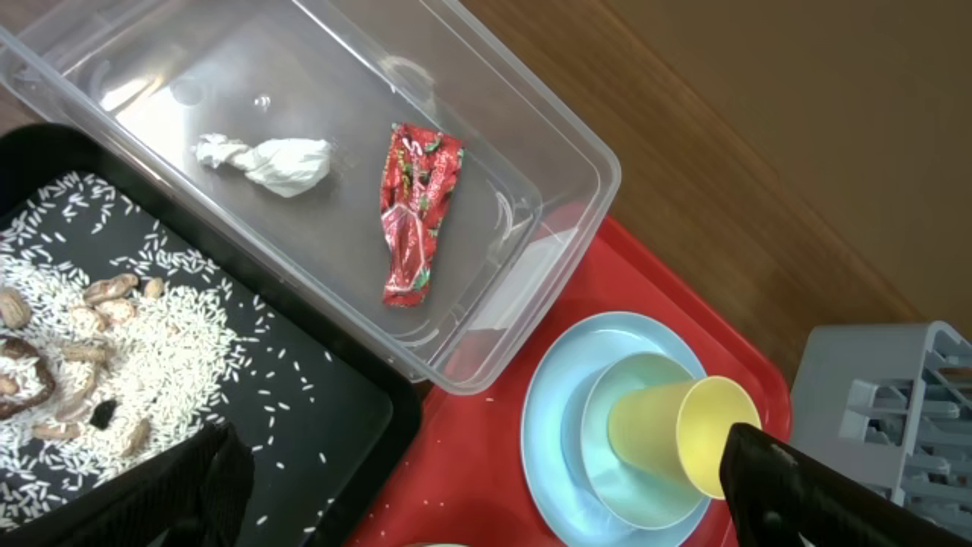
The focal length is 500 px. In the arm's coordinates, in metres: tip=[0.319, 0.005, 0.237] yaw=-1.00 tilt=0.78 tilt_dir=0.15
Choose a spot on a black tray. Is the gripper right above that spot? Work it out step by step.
Black tray: pixel (359, 423)
Spot straight below the gripper: (341, 410)
Gap right in the image ≈ 0.012 m
Gap up in the image ≈ -0.008 m
Image right, in the arm's axes = (cos(yaw), sin(yaw)) = (cos(-1.00), sin(-1.00)) = (0.540, -0.841)
Image up, in the arm's axes = (-sin(yaw), cos(yaw)) = (0.841, 0.540)
Move = gap right · image right + gap up · image up = 0.012 · (0.540, -0.841) + (-0.008) · (0.841, 0.540) = (0.000, -0.014) m
Target = tip + move = (0.319, 0.005) + (0.000, -0.014) = (0.319, -0.009) m
Length of the move = √(0.000² + (-0.014)²) = 0.014 m
Lined up (within 0.02 m)? 0.014 < 0.02, so yes
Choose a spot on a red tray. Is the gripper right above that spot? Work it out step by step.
Red tray: pixel (453, 500)
Spot straight below the gripper: (341, 410)
Gap right in the image ≈ 0.078 m
Gap up in the image ≈ -0.058 m
Image right, in the arm's axes = (cos(yaw), sin(yaw)) = (cos(-1.00), sin(-1.00)) = (0.540, -0.841)
Image up, in the arm's axes = (-sin(yaw), cos(yaw)) = (0.841, 0.540)
Move = gap right · image right + gap up · image up = 0.078 · (0.540, -0.841) + (-0.058) · (0.841, 0.540) = (-0.007, -0.097) m
Target = tip + move = (0.319, 0.005) + (-0.007, -0.097) = (0.312, -0.092) m
Length of the move = √((-0.007)² + (-0.097)²) = 0.097 m
Lined up (within 0.02 m)? 0.097 ≥ 0.02, so no
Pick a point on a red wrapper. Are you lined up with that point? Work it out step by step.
Red wrapper: pixel (422, 164)
Spot straight below the gripper: (341, 410)
Gap right in the image ≈ 0.042 m
Gap up in the image ≈ 0.173 m
Image right, in the arm's axes = (cos(yaw), sin(yaw)) = (cos(-1.00), sin(-1.00)) = (0.540, -0.841)
Image up, in the arm's axes = (-sin(yaw), cos(yaw)) = (0.841, 0.540)
Move = gap right · image right + gap up · image up = 0.042 · (0.540, -0.841) + 0.173 · (0.841, 0.540) = (0.168, 0.058) m
Target = tip + move = (0.319, 0.005) + (0.168, 0.058) = (0.487, 0.063) m
Length of the move = √(0.168² + 0.058²) = 0.178 m
Lined up (within 0.02 m)? 0.178 ≥ 0.02, so no
